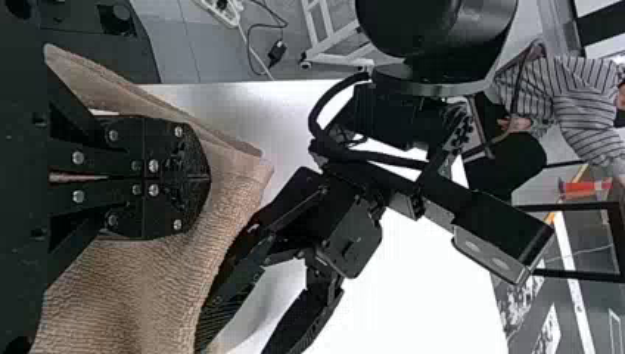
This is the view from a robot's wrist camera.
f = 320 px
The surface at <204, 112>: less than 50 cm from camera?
yes
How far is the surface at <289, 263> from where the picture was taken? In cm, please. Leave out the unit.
31.8
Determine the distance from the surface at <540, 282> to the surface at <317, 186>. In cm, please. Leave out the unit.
432.6
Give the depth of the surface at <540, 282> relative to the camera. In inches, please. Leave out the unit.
139.6
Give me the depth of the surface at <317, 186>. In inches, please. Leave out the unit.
8.4
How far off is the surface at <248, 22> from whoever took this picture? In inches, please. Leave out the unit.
52.4
